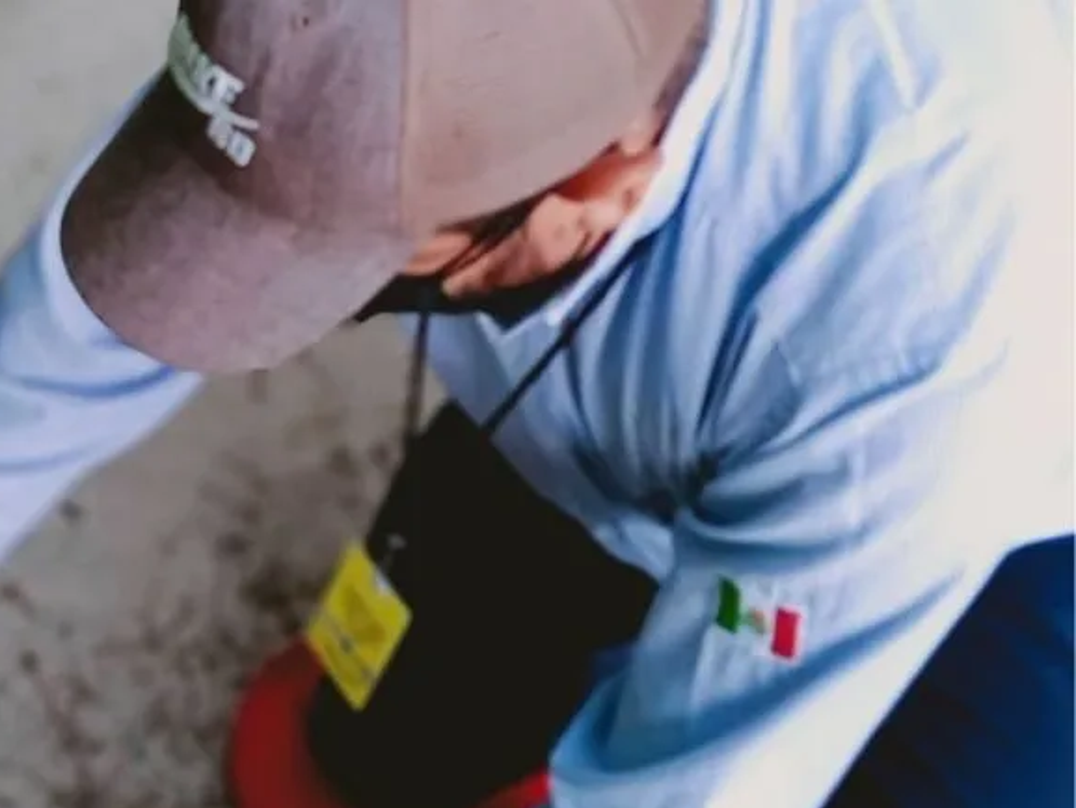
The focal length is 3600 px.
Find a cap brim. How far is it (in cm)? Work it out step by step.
Location: (207, 252)
Endpoints: (77, 188), (345, 319)
Span in the image = √((345 - 77)² + (319 - 188)²) = 298 px
Actual span ≈ 13.1 cm
Depth = focal length × actual span / span in the image = 3600 × 13.1 / 298 = 158.3 cm
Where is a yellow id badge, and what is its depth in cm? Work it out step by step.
Location: (358, 626)
Endpoints: (352, 708), (360, 544)
Span in the image = √((360 - 352)² + (708 - 544)²) = 164 px
Actual span ≈ 9.3 cm
Depth = focal length × actual span / span in the image = 3600 × 9.3 / 164 = 204.1 cm
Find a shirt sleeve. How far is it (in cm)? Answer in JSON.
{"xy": [678, 756], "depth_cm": 167.5}
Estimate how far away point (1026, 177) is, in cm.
158.6
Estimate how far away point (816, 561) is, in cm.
160.0
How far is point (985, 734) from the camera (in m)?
1.894
